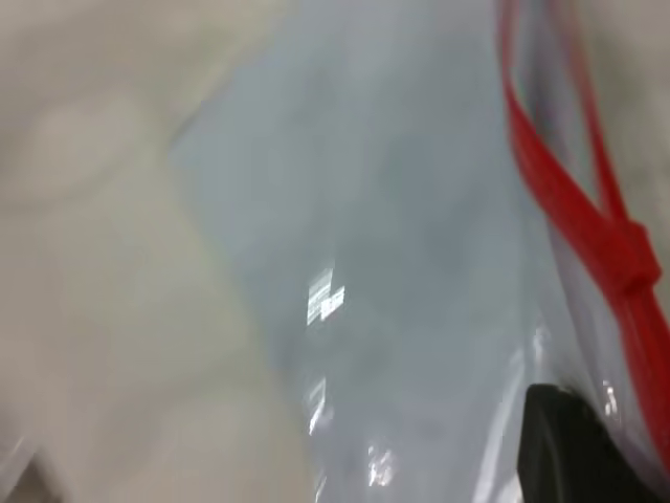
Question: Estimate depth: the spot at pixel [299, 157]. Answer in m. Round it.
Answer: 0.33 m, roughly.

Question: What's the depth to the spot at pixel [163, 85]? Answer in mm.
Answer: Maybe 384 mm.

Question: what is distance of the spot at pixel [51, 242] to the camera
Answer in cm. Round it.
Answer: Maybe 44 cm.

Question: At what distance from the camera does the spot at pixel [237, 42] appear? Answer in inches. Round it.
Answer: Estimated at 14 in.

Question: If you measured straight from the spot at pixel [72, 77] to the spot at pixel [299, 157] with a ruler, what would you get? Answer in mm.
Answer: Somewhere around 208 mm.

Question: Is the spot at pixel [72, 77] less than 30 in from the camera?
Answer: Yes.

